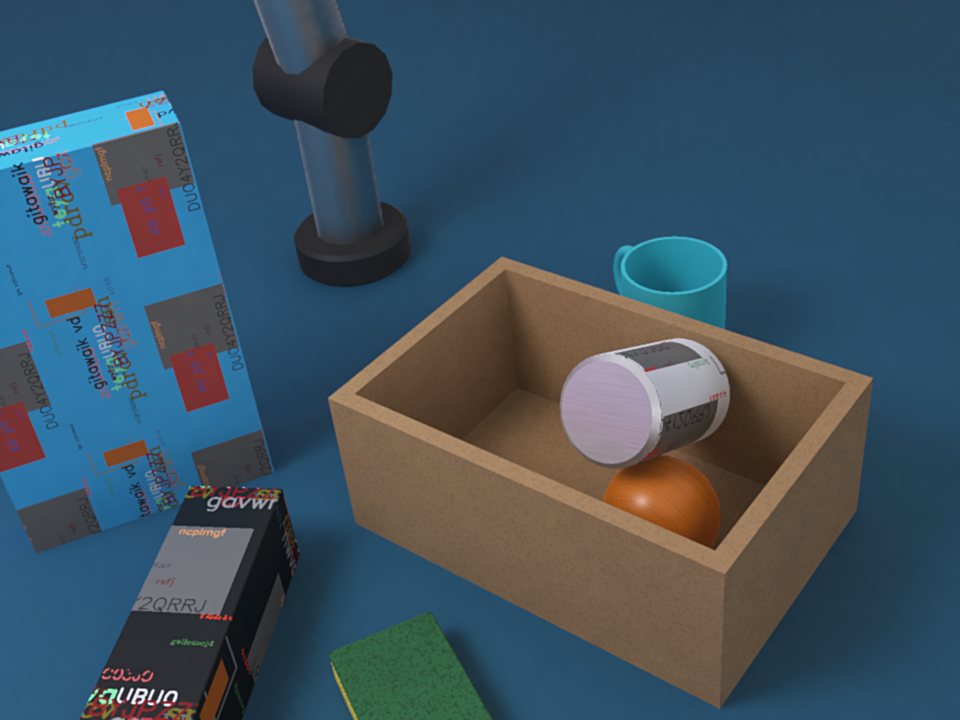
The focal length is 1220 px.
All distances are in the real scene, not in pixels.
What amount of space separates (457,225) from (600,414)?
488 mm

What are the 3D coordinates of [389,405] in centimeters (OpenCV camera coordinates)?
(-6.4, 3.2, 86.8)

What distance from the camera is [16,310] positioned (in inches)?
31.42

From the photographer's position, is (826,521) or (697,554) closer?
(697,554)

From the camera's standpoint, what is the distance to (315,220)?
1.153 meters

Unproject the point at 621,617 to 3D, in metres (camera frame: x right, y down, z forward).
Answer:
(0.088, 0.159, 0.756)

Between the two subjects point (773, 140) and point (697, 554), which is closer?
point (697, 554)

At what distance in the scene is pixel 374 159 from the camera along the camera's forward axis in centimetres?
135.4

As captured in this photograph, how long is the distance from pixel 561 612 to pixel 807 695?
16.0 centimetres

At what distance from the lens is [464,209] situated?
4.096 feet

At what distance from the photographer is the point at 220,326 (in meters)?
0.864

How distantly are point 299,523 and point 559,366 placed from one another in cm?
23.4

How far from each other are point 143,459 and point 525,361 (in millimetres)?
304

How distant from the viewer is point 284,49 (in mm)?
1029

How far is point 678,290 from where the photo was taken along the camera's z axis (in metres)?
1.029

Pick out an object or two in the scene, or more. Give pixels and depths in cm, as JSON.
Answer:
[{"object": "can", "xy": [643, 401], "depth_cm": 75.9}]

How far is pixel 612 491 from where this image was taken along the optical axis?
0.809m

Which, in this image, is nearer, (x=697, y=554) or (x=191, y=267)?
(x=697, y=554)
